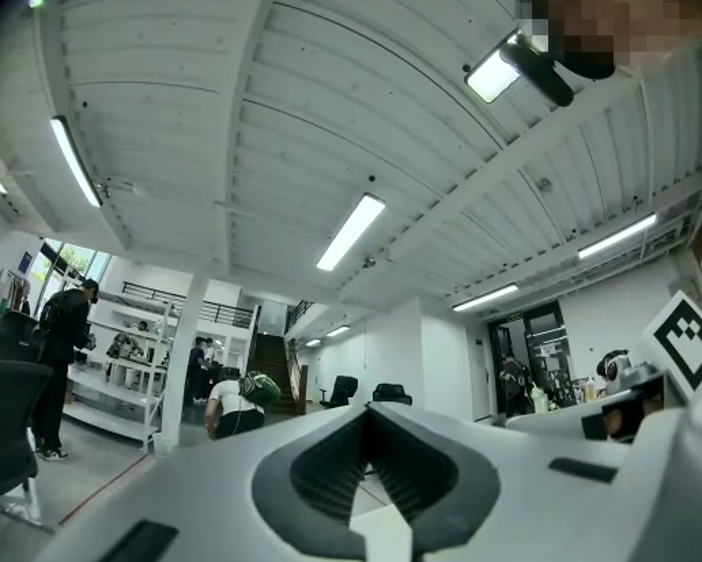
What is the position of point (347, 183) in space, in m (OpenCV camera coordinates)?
(-0.042, -0.973, 1.962)

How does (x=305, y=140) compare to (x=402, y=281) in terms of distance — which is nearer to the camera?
(x=305, y=140)

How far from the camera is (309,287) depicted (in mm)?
3892

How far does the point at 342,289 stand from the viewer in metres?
3.97

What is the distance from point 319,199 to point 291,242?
891mm

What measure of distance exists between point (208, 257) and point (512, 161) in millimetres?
4216

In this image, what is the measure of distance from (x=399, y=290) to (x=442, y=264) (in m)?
1.09

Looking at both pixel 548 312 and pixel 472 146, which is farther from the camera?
pixel 548 312

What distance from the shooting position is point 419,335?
142.37 inches

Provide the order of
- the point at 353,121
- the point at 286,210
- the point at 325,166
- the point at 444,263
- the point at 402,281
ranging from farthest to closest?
the point at 402,281 → the point at 444,263 → the point at 286,210 → the point at 325,166 → the point at 353,121

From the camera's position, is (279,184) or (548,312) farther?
(548,312)

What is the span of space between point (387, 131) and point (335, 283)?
9.014ft

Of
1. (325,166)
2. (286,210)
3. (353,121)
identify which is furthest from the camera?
(286,210)

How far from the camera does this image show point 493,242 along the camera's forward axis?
2513 millimetres

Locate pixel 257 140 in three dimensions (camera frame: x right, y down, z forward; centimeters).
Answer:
(-82.1, -123.5, 157.3)

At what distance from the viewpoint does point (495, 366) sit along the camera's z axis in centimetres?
415.8

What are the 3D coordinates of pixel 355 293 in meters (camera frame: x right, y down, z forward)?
(0.093, 0.243, 4.088)

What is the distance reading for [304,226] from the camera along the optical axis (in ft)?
8.32

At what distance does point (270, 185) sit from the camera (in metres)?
2.01

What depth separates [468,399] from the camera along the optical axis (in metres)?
3.54

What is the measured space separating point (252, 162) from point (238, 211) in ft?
1.80

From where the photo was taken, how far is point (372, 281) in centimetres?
361.9

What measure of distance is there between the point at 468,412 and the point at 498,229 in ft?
12.15
